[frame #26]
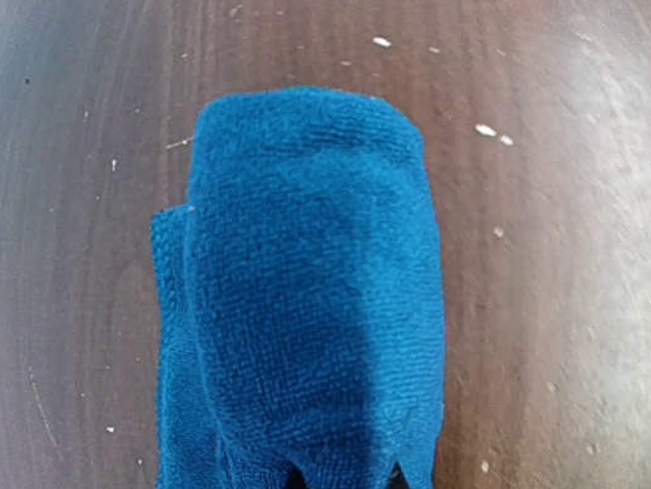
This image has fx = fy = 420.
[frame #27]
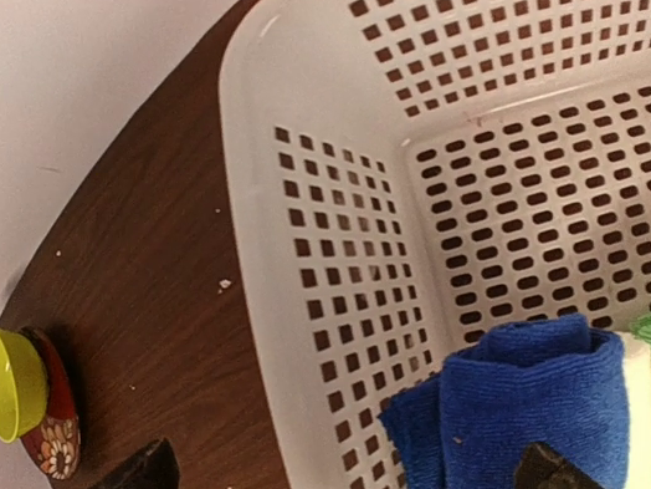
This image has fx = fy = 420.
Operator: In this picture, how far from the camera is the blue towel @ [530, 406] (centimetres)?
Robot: Approximately 10.1 cm.
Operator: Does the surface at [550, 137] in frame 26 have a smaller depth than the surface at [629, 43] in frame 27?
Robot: Yep.
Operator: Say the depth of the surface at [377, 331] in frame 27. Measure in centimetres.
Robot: Approximately 15.9 cm.
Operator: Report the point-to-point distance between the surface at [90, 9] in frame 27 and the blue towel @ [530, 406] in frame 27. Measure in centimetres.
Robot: Approximately 32.1 cm.
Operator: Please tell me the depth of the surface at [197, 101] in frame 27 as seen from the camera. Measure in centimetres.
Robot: Approximately 28.6 cm.
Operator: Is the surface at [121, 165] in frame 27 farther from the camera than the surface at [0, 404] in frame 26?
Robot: Yep.
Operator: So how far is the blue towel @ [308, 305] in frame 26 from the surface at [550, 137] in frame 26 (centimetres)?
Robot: Approximately 9.1 cm.
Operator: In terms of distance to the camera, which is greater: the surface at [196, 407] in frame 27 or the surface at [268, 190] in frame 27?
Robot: The surface at [196, 407] in frame 27.
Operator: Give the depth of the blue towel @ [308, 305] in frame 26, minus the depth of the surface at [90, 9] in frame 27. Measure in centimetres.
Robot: -14.6 cm.
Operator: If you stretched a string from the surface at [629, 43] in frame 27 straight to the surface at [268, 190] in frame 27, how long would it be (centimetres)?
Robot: Approximately 18.3 cm.
